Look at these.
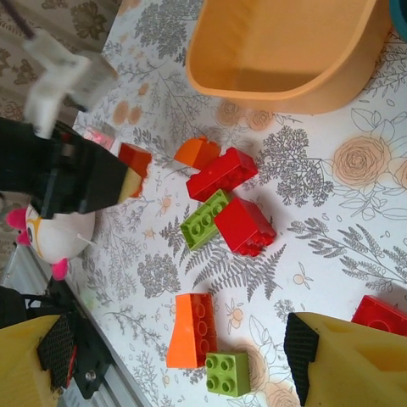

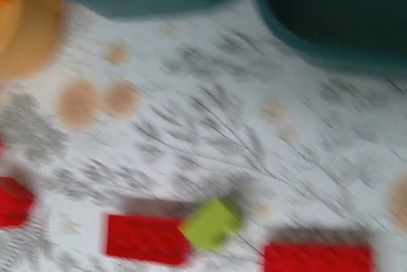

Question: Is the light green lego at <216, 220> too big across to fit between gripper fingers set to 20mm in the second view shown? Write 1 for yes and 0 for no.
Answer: 1

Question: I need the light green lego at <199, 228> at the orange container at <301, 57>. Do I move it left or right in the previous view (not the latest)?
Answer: right

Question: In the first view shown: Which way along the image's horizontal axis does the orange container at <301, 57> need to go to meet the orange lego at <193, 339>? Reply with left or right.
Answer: left

